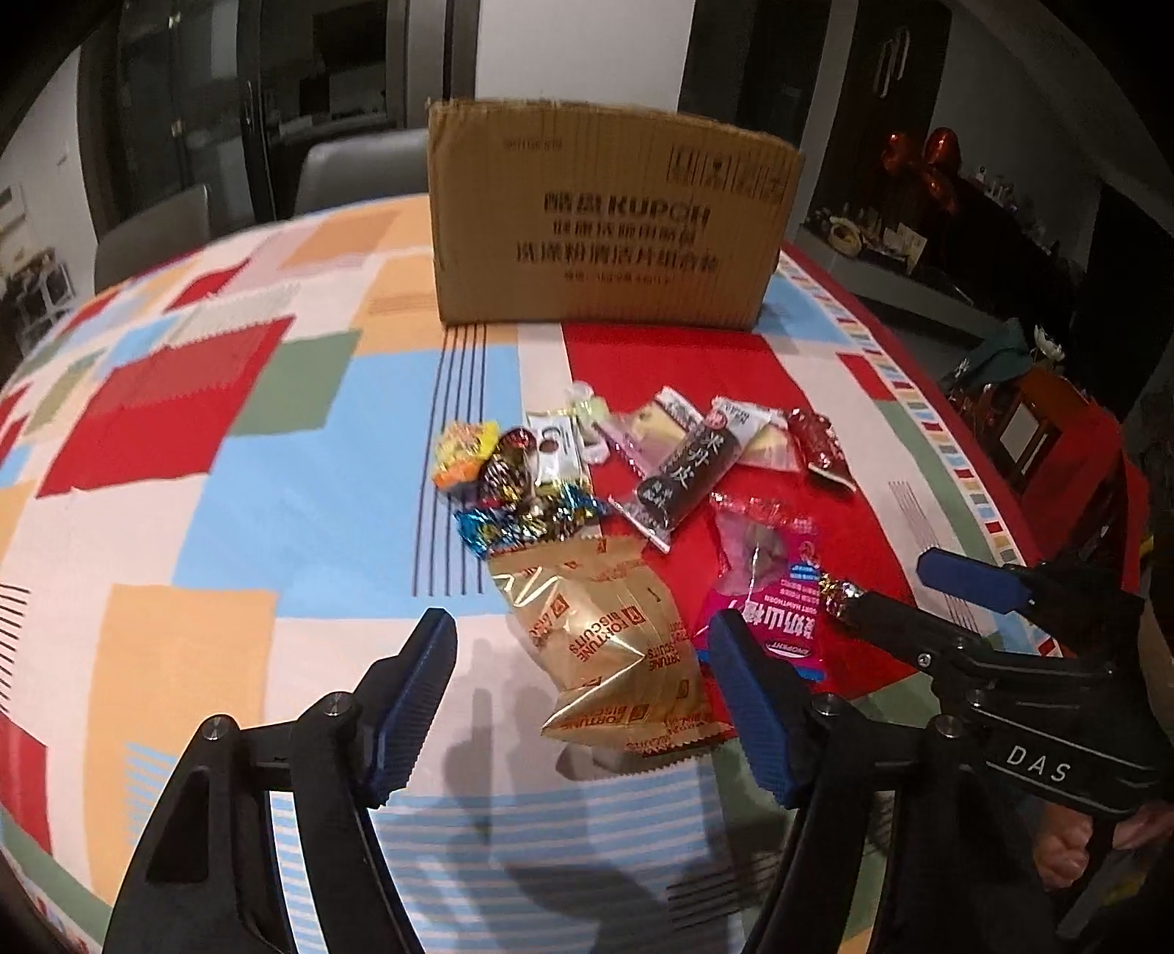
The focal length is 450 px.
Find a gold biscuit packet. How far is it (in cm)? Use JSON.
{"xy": [624, 646], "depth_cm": 12.4}
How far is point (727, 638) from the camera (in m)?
0.100
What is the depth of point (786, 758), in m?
0.062
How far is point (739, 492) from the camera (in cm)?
21.6
